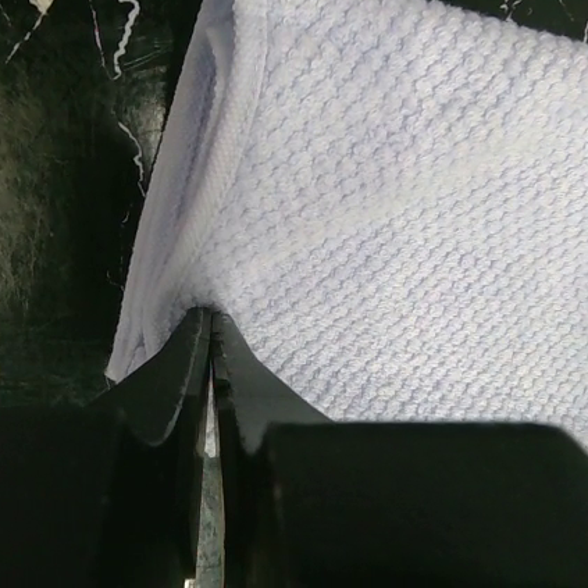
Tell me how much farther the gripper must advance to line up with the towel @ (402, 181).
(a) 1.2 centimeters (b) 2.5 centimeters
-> b
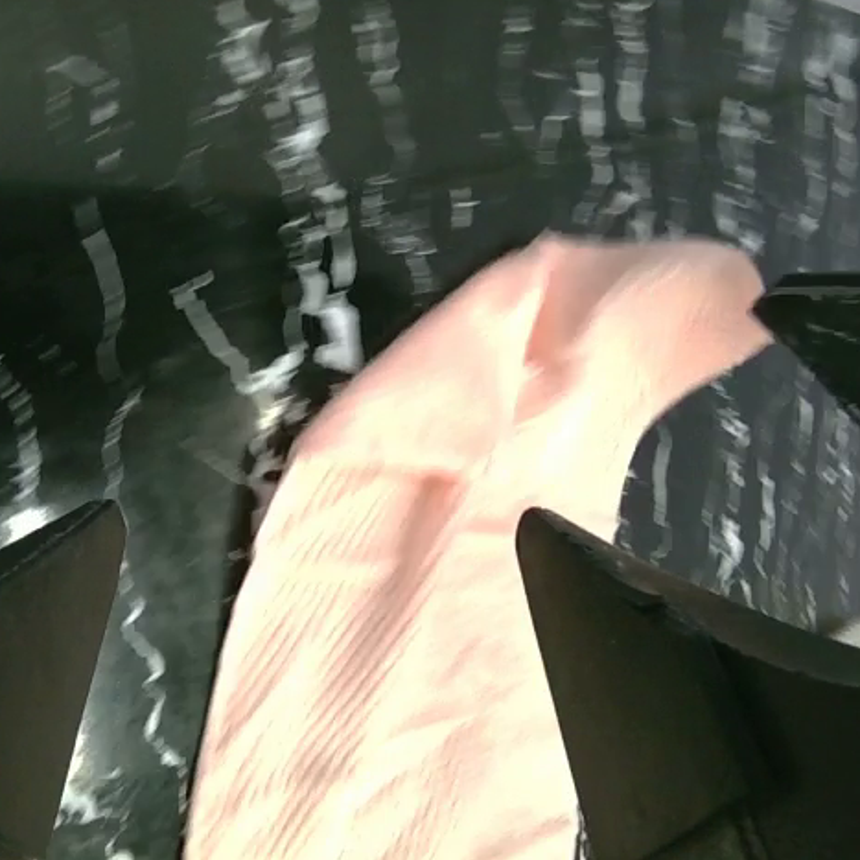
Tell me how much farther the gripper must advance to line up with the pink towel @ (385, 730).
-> 1.6 centimeters
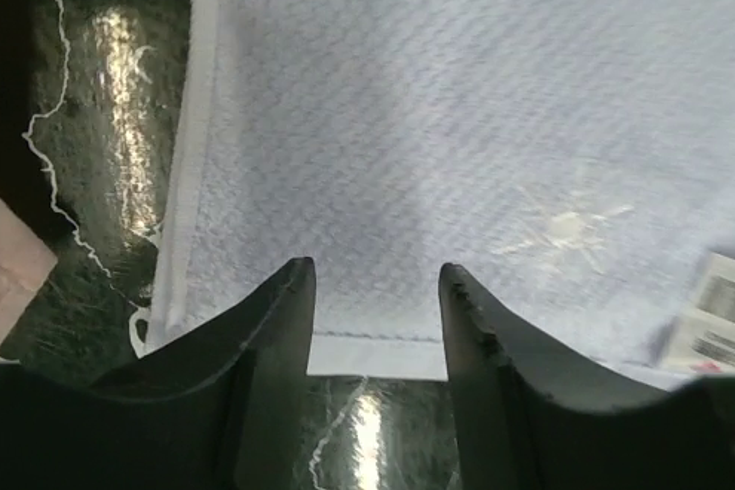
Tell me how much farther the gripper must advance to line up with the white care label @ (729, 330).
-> 1.6 centimeters
